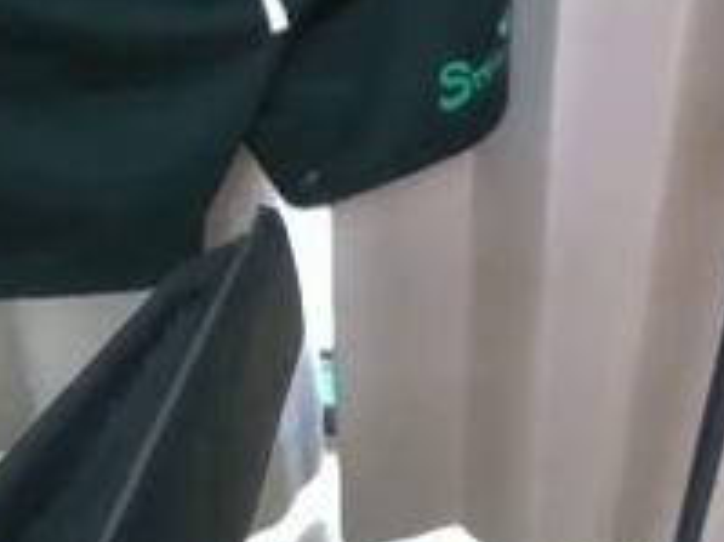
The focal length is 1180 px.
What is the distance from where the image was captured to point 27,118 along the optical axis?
770 mm

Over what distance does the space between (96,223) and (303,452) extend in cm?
62.7

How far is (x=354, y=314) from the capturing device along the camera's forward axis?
1.174 meters

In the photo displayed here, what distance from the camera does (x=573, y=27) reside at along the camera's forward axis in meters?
0.924

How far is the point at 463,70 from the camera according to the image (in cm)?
93.5

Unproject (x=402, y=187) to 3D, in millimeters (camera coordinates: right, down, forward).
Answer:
(41, -75, 1092)

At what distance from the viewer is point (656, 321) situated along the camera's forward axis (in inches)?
45.16

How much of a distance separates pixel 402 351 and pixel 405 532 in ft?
0.951

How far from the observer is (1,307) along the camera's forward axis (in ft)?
4.503

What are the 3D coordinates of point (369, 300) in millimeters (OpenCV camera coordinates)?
(12, 28, 1168)

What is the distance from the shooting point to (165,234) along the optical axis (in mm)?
871

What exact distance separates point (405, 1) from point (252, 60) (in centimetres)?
13.4

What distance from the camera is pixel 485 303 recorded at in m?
1.175

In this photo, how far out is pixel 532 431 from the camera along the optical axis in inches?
47.60

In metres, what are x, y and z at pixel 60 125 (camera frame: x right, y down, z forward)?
(-0.175, -0.087, 0.782)
